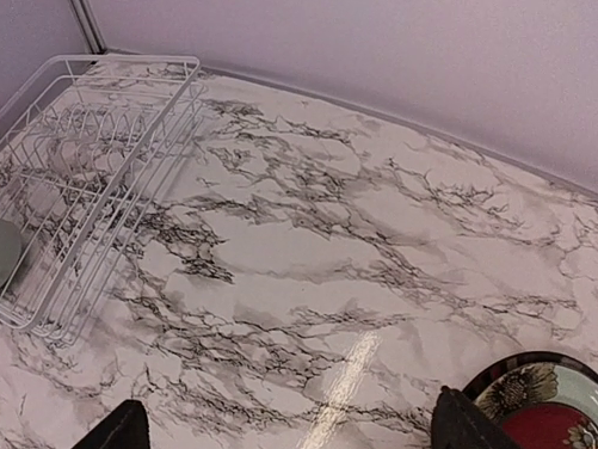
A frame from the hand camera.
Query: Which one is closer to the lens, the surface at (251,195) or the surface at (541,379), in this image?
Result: The surface at (541,379)
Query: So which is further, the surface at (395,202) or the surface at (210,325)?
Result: The surface at (395,202)
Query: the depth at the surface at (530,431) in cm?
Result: 30.7cm
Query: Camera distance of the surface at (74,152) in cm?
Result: 59.5cm
